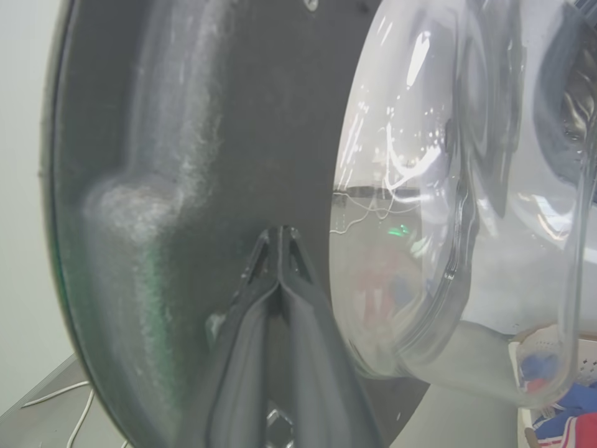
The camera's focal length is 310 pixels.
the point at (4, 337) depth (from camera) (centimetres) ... 61.6
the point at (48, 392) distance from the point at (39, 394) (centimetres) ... 1.9
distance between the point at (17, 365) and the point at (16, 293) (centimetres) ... 18.2
